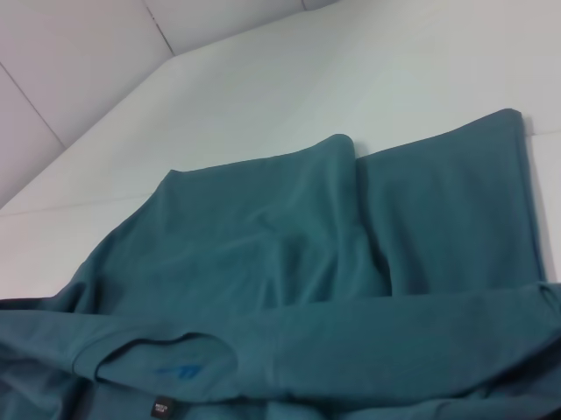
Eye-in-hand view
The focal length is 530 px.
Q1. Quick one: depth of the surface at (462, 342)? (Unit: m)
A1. around 0.303 meters

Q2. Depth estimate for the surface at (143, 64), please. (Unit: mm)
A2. around 1252 millimeters

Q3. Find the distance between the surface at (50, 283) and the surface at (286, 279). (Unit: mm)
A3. around 342 millimeters

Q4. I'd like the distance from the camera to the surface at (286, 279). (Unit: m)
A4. around 0.426 meters

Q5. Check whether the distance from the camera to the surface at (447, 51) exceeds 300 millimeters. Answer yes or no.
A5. yes

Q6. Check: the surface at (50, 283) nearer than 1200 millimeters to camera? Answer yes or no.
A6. yes

